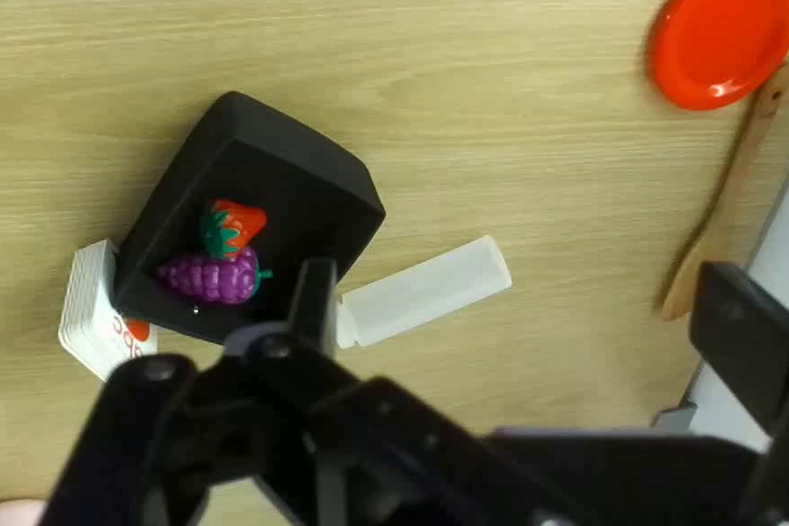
the strawberry at <233, 222> grasp width (cm) = 4.4
the round red plastic dish at <726, 26> depth (cm) = 55.5
the black box at <306, 199> to the strawberry at <233, 222> dist (cm) = 7.4
